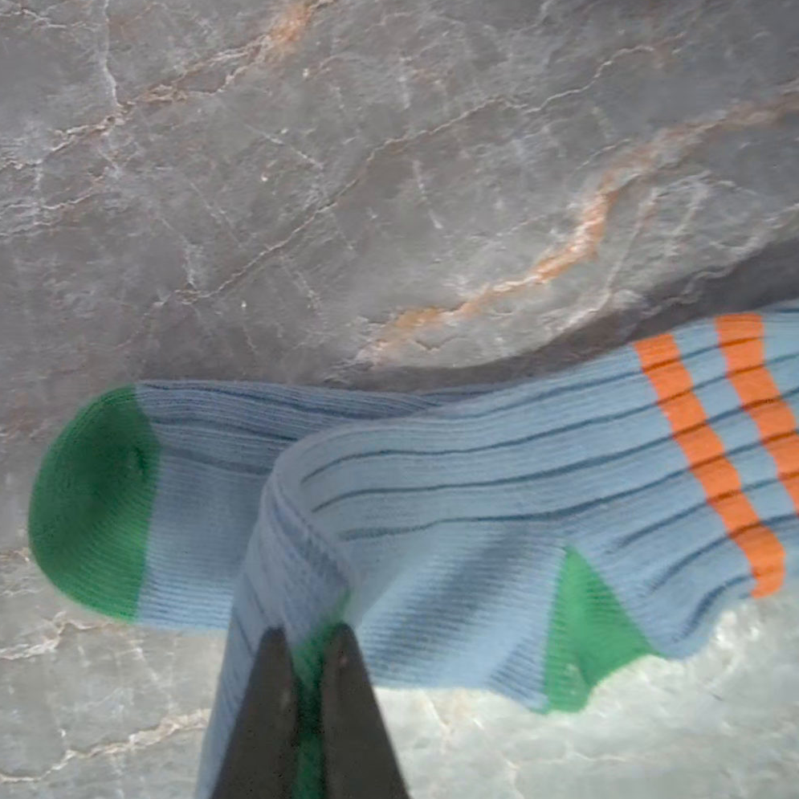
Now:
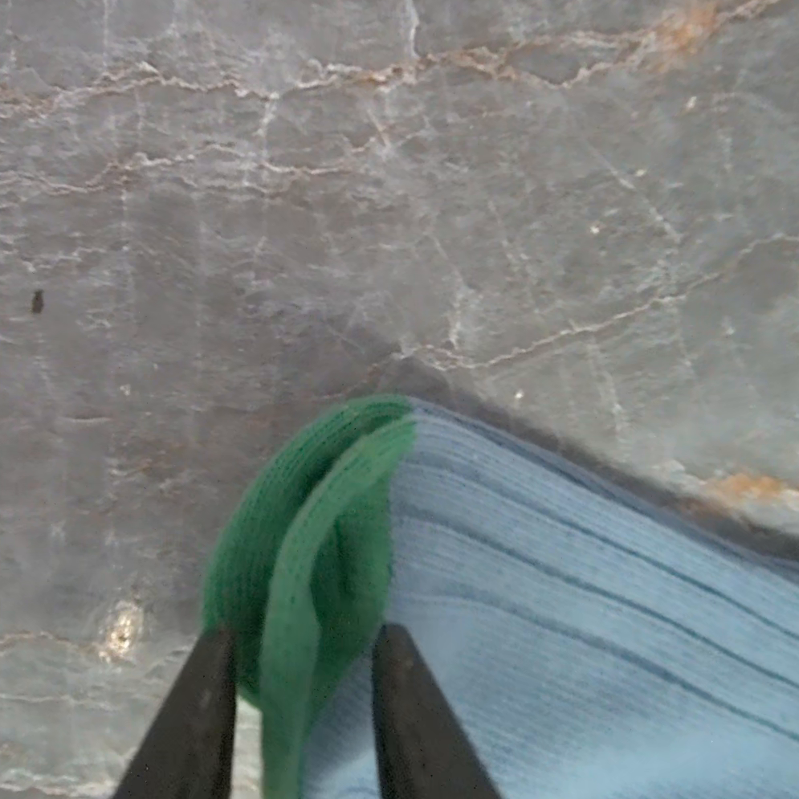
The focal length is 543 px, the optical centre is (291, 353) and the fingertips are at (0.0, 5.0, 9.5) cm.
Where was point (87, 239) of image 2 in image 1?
out of view
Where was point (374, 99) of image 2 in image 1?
[101, 142]
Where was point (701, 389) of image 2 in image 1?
[364, 262]
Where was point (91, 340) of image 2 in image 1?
out of view
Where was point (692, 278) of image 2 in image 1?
[338, 189]
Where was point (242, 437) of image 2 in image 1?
[74, 387]
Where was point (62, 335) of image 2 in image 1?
out of view
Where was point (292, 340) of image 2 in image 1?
[89, 314]
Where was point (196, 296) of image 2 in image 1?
[23, 305]
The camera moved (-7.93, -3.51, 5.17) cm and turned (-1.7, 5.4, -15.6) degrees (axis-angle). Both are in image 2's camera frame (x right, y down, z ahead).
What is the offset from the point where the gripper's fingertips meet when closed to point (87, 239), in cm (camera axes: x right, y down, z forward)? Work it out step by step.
Match in image 1: out of view, so can't triangulate
Depth ~ 12.5 cm
Right of the camera = (x - centre x) * depth / focal length = (87 - 291) * 12.5 / 543 = -4.7 cm
Down from the camera = (y - centre y) * depth / focal length = (239 - 353) * 12.5 / 543 = -2.6 cm
From the fingertips = (right, down, depth) - fingertips = (-4.7, -2.6, 12.5) - (0.0, 5.0, 9.5) = (-4.7, -7.6, 3.0) cm
Would the fingertips close on that exact spot? no
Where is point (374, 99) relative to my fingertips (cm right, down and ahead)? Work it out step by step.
Match in image 1: (101, 142)
Lens distortion: small
With the camera's turn undone = (101, 142) rotated by (1.7, -5.4, 15.6) degrees = (109, 63)
Parallax in x = 109 - 374 = -265 px
Pixels from centre = 109 - 291 = -182 px
Depth = (focal length * move right - pixels from centre * move ahead) / parallax = (543 * (-7.93) - (-182) * 5.17) / (-265) = (-4305.99 - (-940.94)) / (-265) = -3365.05 / (-265) = 12.7 cm
Right of the camera ~ 1.9 cm
Down from the camera ~ -5.6 cm
From the fingertips = (right, down, depth) - fingertips = (1.9, -5.6, 12.7) - (0.0, 5.0, 9.5) = (1.9, -10.6, 3.2) cm
Would the fingertips close on that exact spot? no
